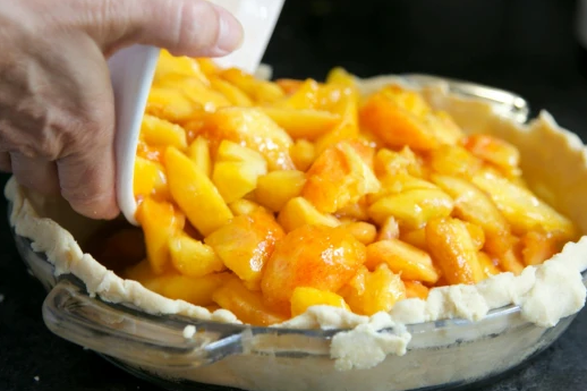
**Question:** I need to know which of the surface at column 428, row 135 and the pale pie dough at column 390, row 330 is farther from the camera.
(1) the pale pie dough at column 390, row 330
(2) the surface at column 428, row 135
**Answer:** 2

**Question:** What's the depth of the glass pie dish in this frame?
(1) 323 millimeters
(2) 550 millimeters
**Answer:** 2

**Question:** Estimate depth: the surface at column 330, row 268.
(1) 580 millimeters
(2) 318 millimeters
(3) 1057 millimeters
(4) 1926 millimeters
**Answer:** 1

